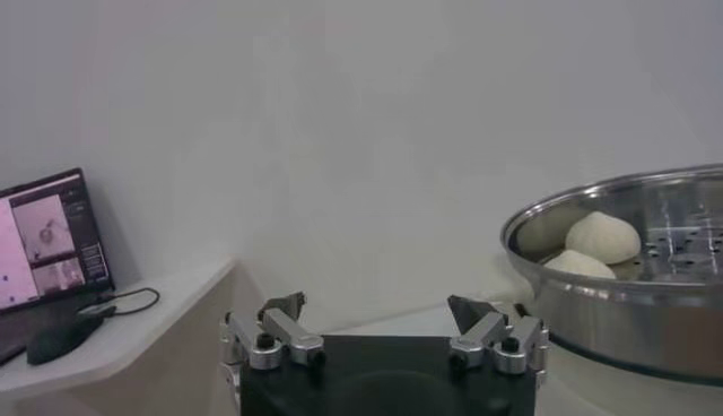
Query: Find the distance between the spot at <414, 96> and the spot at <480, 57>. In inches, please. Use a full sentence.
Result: The estimated distance from the spot at <480, 57> to the spot at <414, 96> is 5.2 inches.
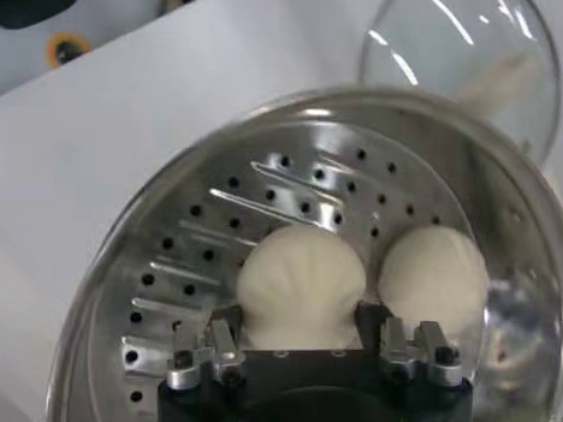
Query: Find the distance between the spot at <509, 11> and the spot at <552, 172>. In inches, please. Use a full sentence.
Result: The estimated distance from the spot at <552, 172> to the spot at <509, 11> is 8.3 inches.
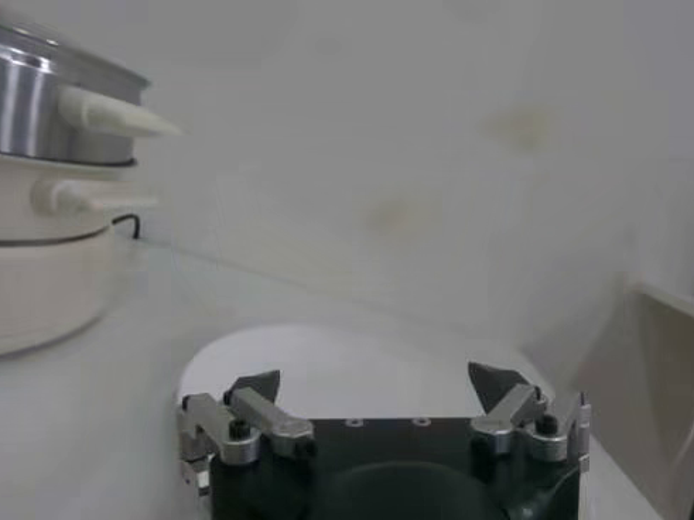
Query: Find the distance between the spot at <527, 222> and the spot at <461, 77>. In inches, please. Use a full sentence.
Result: The estimated distance from the spot at <461, 77> to the spot at <527, 222> is 9.2 inches.
